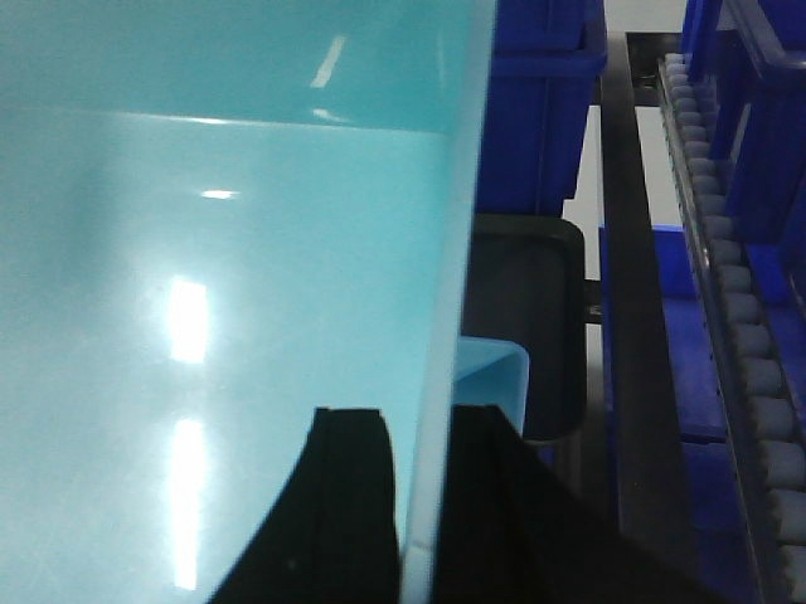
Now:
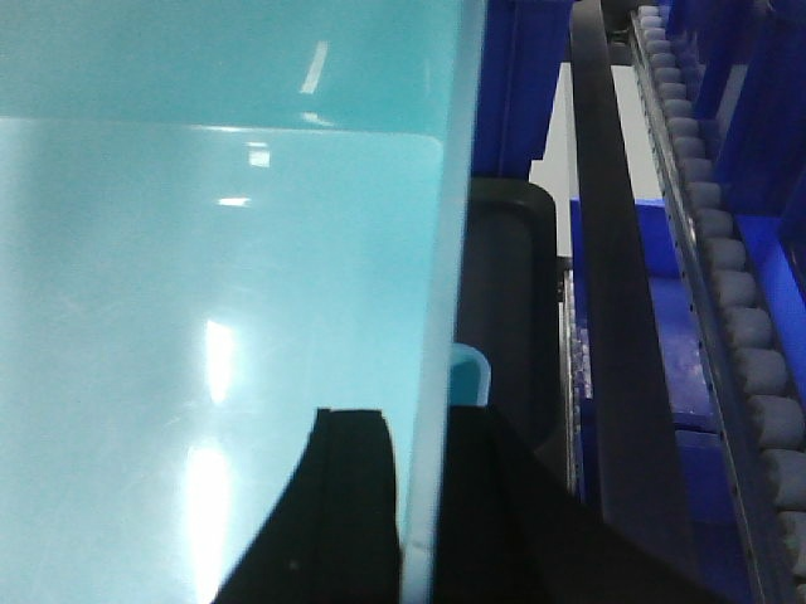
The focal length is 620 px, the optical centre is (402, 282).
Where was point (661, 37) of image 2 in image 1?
[684, 82]
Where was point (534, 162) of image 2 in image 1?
[566, 201]
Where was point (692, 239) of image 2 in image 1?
[705, 266]
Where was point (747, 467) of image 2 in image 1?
[745, 456]
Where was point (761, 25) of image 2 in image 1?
[757, 86]
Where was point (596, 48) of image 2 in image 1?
[623, 96]
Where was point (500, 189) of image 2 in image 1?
[537, 225]
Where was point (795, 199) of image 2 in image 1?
[792, 231]
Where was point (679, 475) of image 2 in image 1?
[682, 456]
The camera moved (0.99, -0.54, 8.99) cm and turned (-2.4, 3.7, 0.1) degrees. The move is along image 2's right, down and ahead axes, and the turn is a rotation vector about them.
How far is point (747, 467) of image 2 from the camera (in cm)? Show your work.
Same point in image 1: (745, 456)
Lens distortion: small
Without the rotation = (745, 456) rotated by (2.4, -3.7, -0.1) degrees = (691, 423)
Parallax in x = 691 - 747 = -56 px
Pixels from centre = 691 - 402 = 289 px
Depth = (focal length × move right - pixels from centre × move ahead) / parallax = (620 × 0.99 - 289 × 8.99) / (-56) = (613.8 - 2598.11) / (-56) = -1984.31 / (-56) = 35.4 cm
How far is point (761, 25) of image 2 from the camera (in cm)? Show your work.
Same point in image 1: (757, 86)
Lens distortion: small
Without the rotation = (757, 86) rotated by (2.4, -3.7, -0.1) degrees = (710, 64)
Parallax in x = 710 - 761 = -51 px
Pixels from centre = 710 - 402 = 308 px
Depth = (focal length × move right - pixels from centre × move ahead) / parallax = (620 × 0.99 - 308 × 8.99) / (-51) = (613.8 - 2768.92) / (-51) = -2155.12 / (-51) = 42.3 cm
